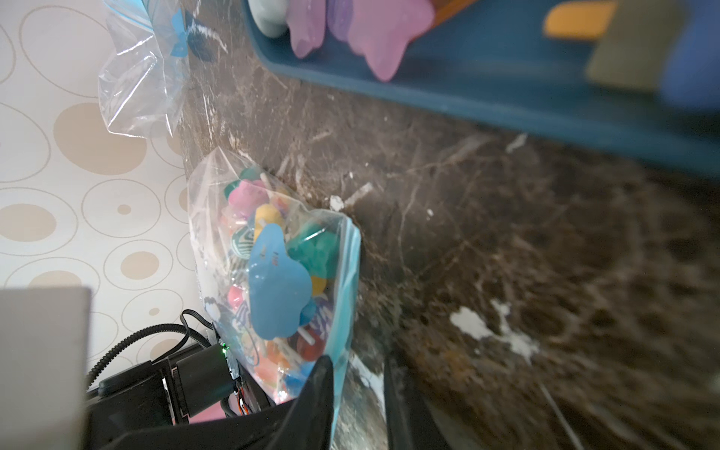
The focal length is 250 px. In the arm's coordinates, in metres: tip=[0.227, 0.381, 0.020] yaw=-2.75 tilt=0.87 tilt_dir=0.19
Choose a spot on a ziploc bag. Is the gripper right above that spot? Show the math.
Ziploc bag: at (291, 319)
Where the gripper would land: (380, 352)
Error right in the image ~ -0.035 m
Error up in the image ~ 0.005 m
Image right, in the arm's axes = (cos(yaw), sin(yaw)) = (cos(-2.75), sin(-2.75)) = (-0.924, -0.382)
Image up, in the arm's axes = (-sin(yaw), cos(yaw)) = (0.382, -0.924)
Move = error right * image right + error up * image up = -0.035 * (-0.924, -0.382) + 0.005 * (0.382, -0.924) = (0.034, 0.009) m
Target = tip + move = (0.227, 0.381) + (0.034, 0.009) = (0.261, 0.390) m
Length of the move = sqrt(0.034**2 + 0.009**2) = 0.035 m
Lined up (within 0.02 m)? 0.035 >= 0.02, so no
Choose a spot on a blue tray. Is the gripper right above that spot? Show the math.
Blue tray: at (483, 71)
Where the gripper would land: (380, 352)
Error right in the image ~ 0.030 m
Error up in the image ~ 0.089 m
Image right, in the arm's axes = (cos(yaw), sin(yaw)) = (cos(-2.75), sin(-2.75)) = (-0.924, -0.382)
Image up, in the arm's axes = (-sin(yaw), cos(yaw)) = (0.382, -0.924)
Move = error right * image right + error up * image up = 0.030 * (-0.924, -0.382) + 0.089 * (0.382, -0.924) = (0.006, -0.094) m
Target = tip + move = (0.227, 0.381) + (0.006, -0.094) = (0.233, 0.287) m
Length of the move = sqrt(0.006**2 + (-0.094)**2) = 0.094 m
Lined up (within 0.02 m)? 0.094 >= 0.02, so no
